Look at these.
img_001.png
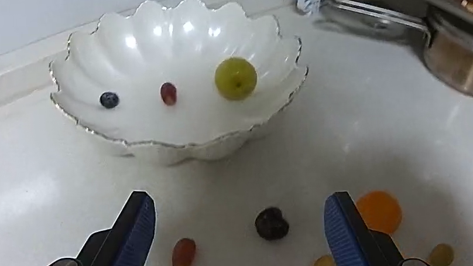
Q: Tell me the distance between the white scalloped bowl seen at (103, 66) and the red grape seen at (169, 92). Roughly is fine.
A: around 10 centimeters
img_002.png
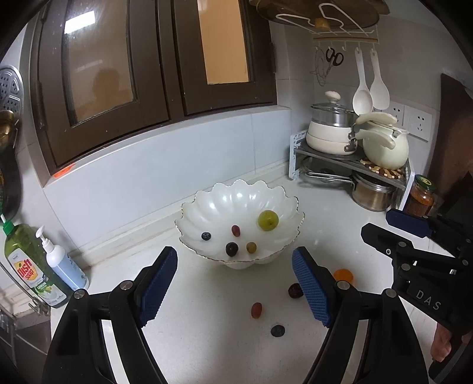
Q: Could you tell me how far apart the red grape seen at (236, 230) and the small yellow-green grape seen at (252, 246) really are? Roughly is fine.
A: around 7 centimeters
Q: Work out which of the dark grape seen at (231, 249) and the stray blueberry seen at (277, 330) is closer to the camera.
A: the stray blueberry
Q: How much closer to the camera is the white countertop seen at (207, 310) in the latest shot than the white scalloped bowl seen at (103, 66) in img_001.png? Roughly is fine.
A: 16 centimeters
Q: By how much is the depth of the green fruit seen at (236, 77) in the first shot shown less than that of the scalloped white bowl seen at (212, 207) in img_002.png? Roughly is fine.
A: 9 centimeters
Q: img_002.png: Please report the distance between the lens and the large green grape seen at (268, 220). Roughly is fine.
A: around 40 centimeters
